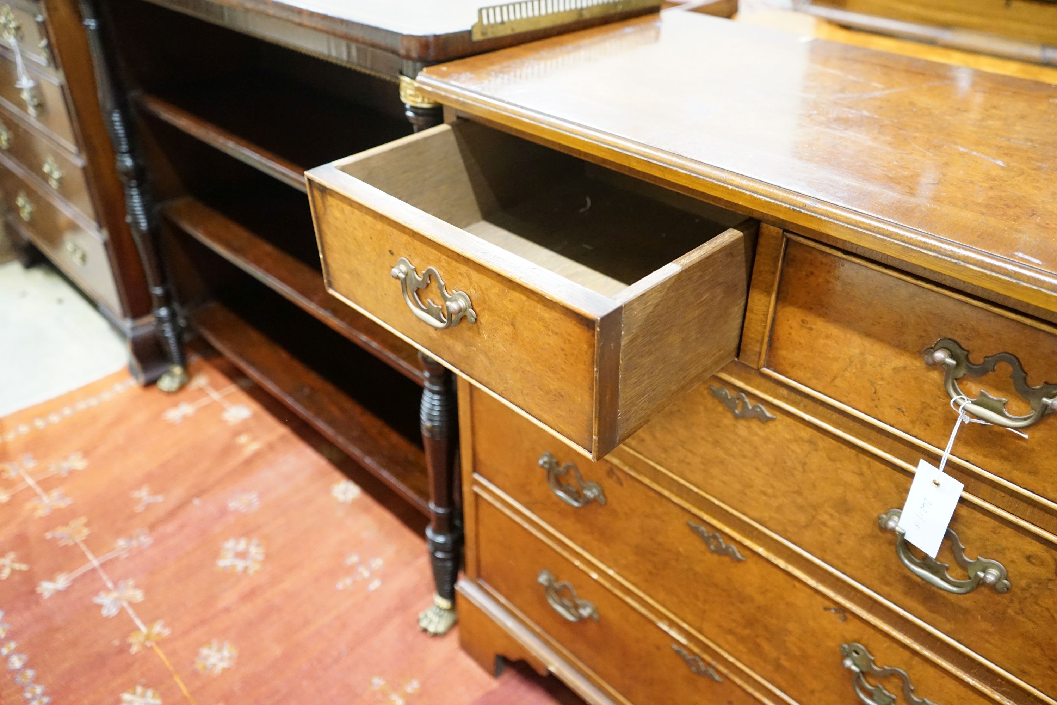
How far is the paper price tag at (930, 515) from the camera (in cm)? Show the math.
Edges: (943, 471), (914, 545)
Physical span ≈ 5.8 cm
Span in pixels = sqrt((943 - 914)^2 + (545 - 471)^2) = 79 px
Focal length ≈ 760 px
Depth = focal length * physical span / span in pixels = 760 * 5.8 / 79 = 55.8 cm
